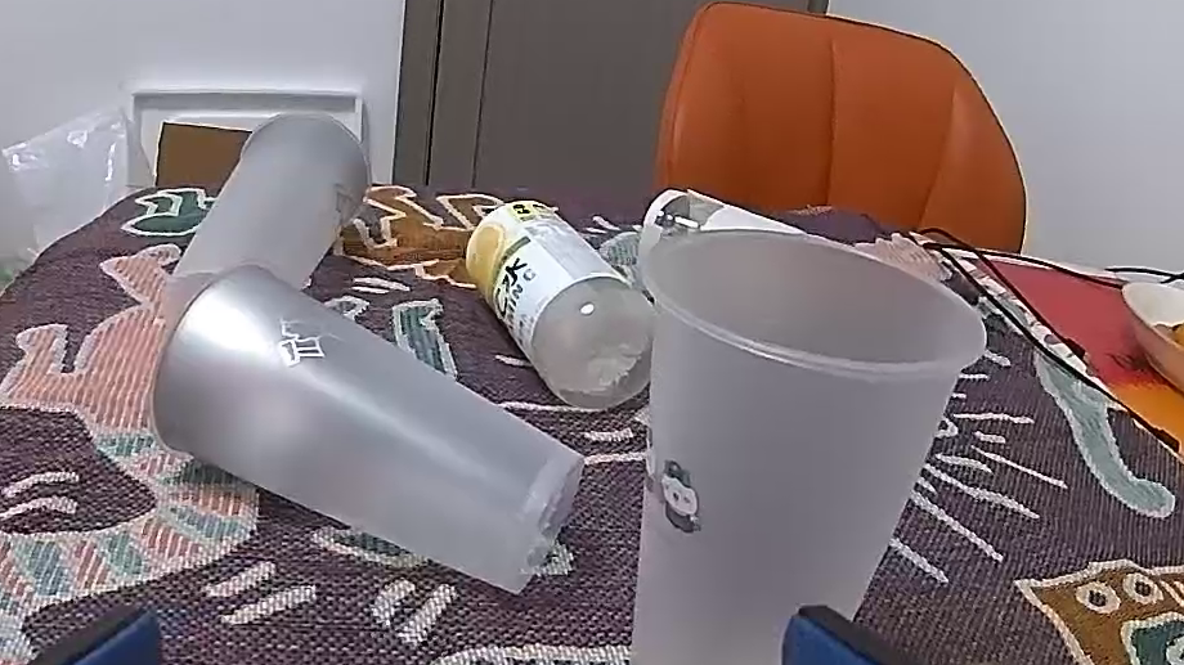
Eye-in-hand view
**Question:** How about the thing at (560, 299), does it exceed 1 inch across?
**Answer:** Yes

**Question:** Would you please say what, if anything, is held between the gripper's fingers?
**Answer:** The gripper isn't holding anything between its fingers.

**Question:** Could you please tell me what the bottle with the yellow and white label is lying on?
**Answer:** It is lying on a table covered with a dark patterned cloth.

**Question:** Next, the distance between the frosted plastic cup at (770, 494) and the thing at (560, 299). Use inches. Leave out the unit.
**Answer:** 9.1

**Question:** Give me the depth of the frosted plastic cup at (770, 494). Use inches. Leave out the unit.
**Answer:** 7.9

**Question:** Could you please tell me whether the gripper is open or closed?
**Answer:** The gripper is open, with its two fingers spread wide apart.

